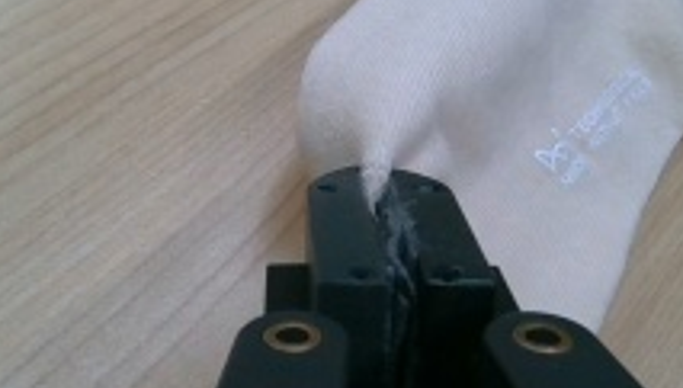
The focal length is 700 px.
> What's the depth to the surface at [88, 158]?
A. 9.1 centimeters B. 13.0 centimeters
B.
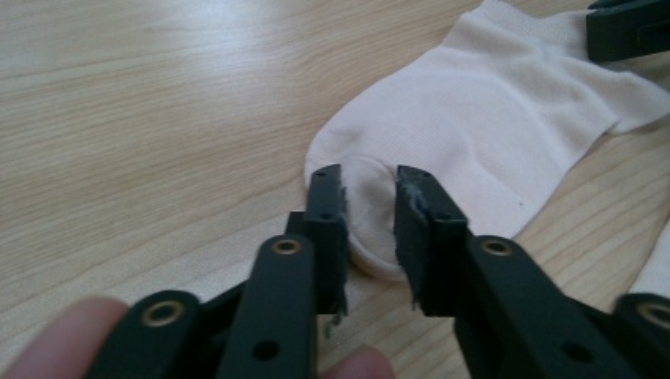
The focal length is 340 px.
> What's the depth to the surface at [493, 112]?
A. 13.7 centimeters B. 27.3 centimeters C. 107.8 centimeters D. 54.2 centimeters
A.
